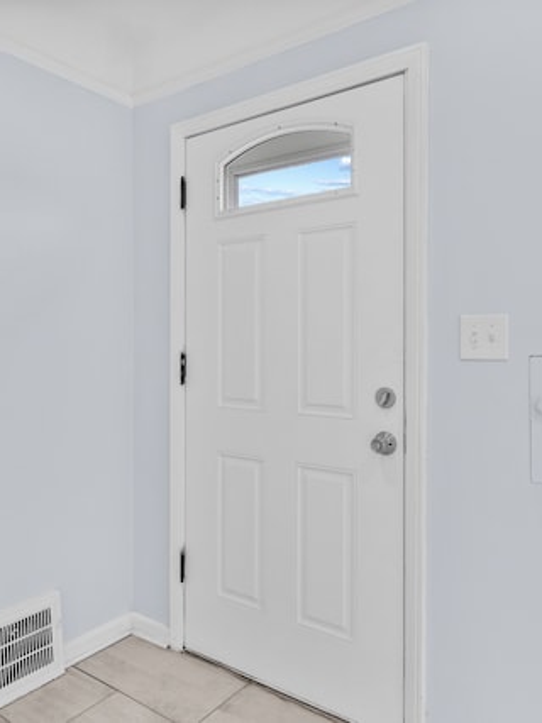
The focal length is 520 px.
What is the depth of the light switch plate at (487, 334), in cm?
147.0
